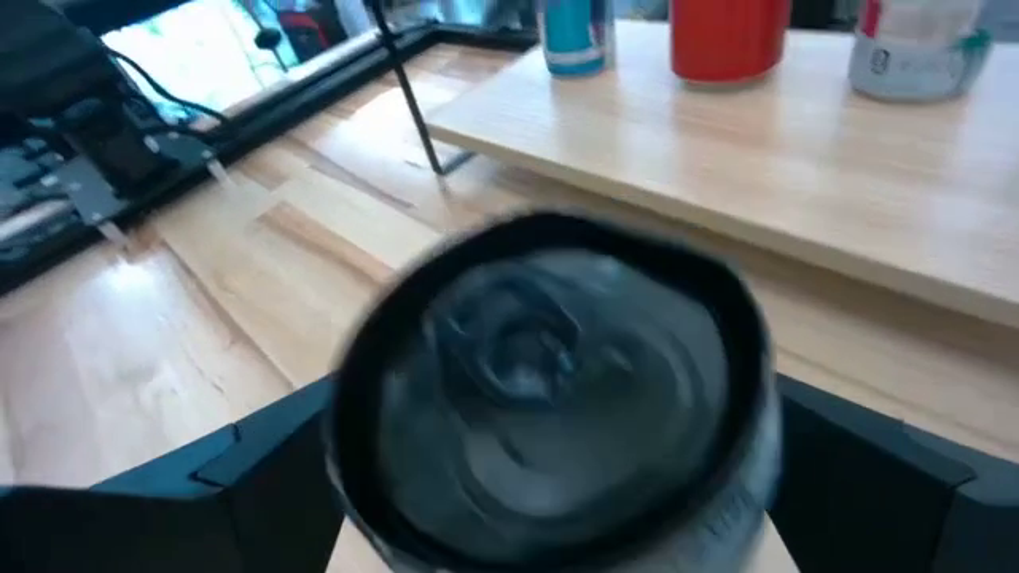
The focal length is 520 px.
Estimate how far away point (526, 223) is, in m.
0.100
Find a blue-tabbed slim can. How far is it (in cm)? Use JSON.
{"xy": [567, 31], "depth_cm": 35.0}
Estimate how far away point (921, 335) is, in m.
0.220
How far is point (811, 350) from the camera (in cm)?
22.7
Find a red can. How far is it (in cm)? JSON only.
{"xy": [726, 31], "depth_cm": 28.5}
